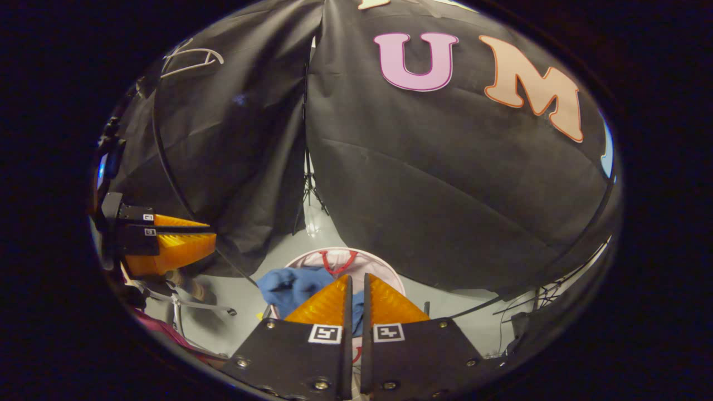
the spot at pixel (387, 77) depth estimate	430 millimetres
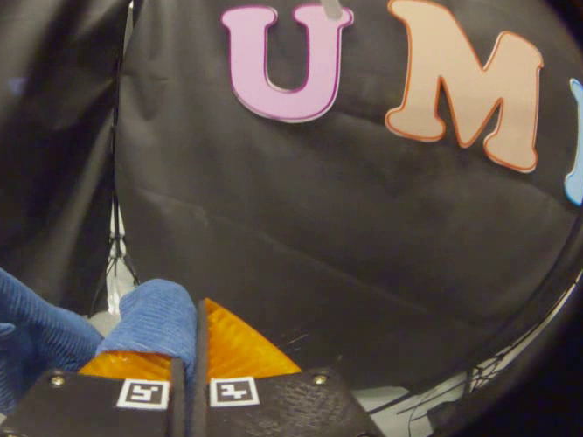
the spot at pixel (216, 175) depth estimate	621 millimetres
